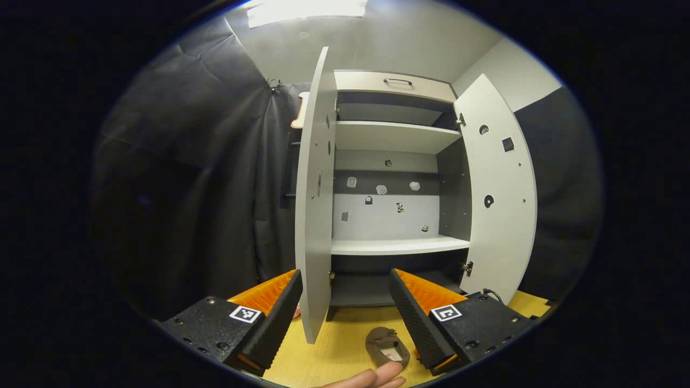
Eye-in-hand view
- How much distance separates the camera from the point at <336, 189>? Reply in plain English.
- The point at <336, 189> sits 0.741 meters from the camera.
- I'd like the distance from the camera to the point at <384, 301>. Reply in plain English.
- The point at <384, 301> is at a depth of 0.419 meters.
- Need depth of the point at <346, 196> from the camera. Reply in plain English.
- Seen from the camera, the point at <346, 196> lies at a depth of 0.737 meters.
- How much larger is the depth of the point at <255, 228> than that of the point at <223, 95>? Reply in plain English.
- Behind the point at <223, 95>, at a greater camera distance, sits the point at <255, 228>, by 0.278 meters.
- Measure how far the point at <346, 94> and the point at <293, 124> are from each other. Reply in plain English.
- The segment joining the point at <346, 94> and the point at <293, 124> has a length of 0.400 meters.
